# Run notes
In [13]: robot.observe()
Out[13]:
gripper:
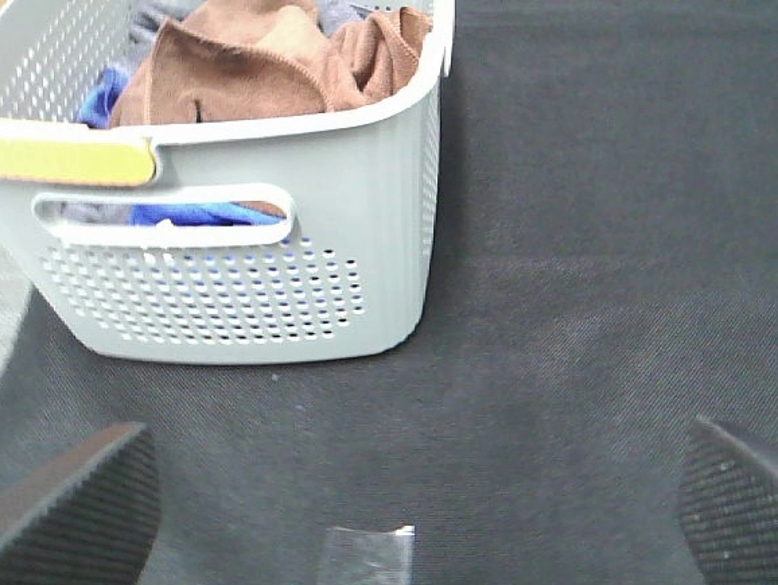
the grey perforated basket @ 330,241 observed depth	13.1 inches
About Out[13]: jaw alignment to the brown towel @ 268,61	left by 3.7 inches; up by 2.3 inches
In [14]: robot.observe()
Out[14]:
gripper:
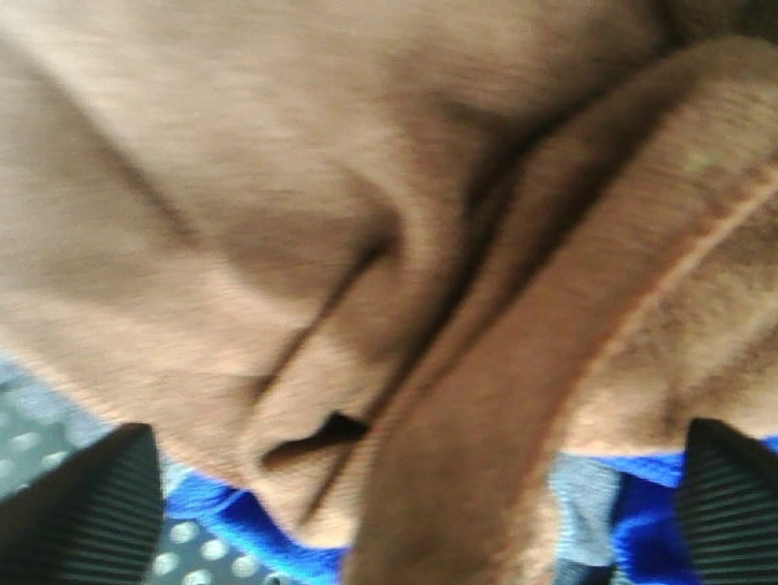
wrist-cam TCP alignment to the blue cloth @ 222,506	left by 2.3 inches; down by 2.2 inches
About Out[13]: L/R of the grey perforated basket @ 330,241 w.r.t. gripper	left
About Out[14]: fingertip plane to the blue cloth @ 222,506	2.5 inches
